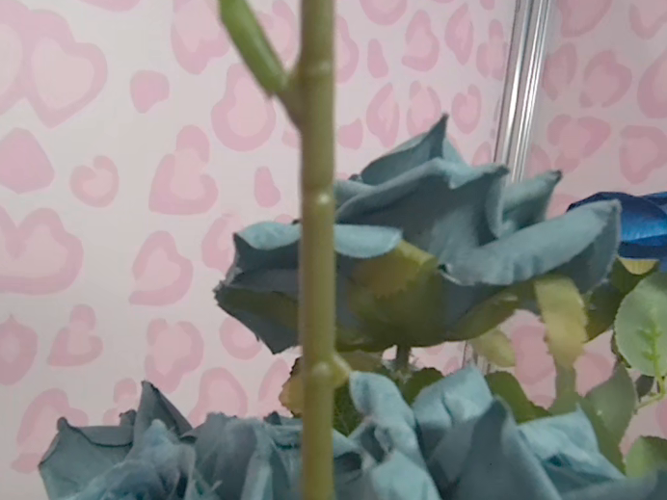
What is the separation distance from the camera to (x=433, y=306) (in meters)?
0.146

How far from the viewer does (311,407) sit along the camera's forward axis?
78 millimetres

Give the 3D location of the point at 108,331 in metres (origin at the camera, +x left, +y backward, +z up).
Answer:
(0.190, -0.532, -0.066)

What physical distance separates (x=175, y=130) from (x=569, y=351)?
469 mm

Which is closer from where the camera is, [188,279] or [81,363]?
[81,363]

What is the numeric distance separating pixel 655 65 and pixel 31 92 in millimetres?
670

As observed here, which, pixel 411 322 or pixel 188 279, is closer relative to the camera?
pixel 411 322

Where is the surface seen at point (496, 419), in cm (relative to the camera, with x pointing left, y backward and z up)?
(-2.8, -10.9, -2.7)

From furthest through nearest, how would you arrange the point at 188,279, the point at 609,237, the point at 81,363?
the point at 188,279 → the point at 81,363 → the point at 609,237

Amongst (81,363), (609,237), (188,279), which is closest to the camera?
(609,237)

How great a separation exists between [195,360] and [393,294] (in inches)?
18.74

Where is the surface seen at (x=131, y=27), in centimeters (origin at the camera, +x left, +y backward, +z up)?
(16.4, -53.8, 16.4)

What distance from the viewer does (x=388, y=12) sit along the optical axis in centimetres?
73.6

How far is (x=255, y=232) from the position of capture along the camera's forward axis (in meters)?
0.146

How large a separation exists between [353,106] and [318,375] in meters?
0.651

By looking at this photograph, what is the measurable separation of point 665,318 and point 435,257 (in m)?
0.170

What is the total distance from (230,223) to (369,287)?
18.85 inches

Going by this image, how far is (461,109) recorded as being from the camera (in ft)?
2.718

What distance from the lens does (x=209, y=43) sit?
590mm

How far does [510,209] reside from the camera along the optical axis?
149 millimetres

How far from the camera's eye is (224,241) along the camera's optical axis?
0.609m

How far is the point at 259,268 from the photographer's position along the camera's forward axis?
15.0 centimetres
